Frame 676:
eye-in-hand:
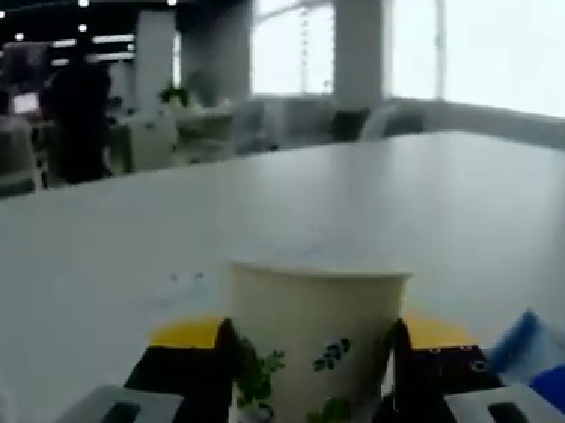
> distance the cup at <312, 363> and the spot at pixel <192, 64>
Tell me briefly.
It's about 232.0 inches.
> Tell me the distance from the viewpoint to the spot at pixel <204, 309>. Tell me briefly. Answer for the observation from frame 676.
The camera is 11.9 inches from the spot at pixel <204, 309>.
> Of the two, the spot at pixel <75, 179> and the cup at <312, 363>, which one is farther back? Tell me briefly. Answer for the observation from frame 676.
The spot at pixel <75, 179> is further away.
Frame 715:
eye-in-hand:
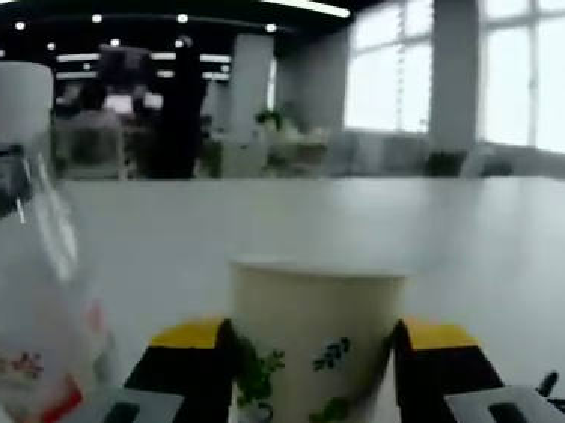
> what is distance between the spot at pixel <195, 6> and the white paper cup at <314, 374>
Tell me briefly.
~203.3 inches
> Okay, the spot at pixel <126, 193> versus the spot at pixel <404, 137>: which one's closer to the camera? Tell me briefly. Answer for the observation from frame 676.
Going with the spot at pixel <126, 193>.
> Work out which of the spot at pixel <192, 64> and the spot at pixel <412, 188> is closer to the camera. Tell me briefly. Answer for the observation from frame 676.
Pretty sure it's the spot at pixel <412, 188>.
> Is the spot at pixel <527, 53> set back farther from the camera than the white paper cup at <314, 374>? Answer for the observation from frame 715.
yes
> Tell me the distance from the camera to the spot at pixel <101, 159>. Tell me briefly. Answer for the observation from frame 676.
87.3 inches, roughly.
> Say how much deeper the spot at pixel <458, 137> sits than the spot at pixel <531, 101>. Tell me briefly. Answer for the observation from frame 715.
28.9 inches.
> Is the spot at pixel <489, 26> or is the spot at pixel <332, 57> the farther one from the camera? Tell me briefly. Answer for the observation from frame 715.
the spot at pixel <332, 57>
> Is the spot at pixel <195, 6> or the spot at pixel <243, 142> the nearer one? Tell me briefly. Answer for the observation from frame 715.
The spot at pixel <243, 142>, I think.
